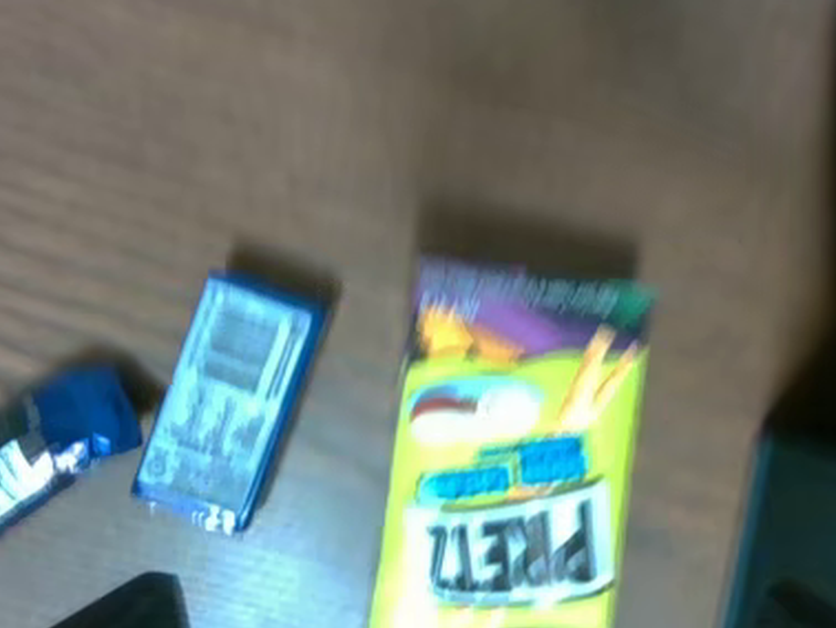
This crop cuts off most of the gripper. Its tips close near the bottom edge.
Moving straight along its axis, the tool tip reaches the level of the pretzel packet at (527, 354) after 12.8 cm.
Taken left-right from the claw, the pretzel packet at (527, 354) is located 2.0 cm right.
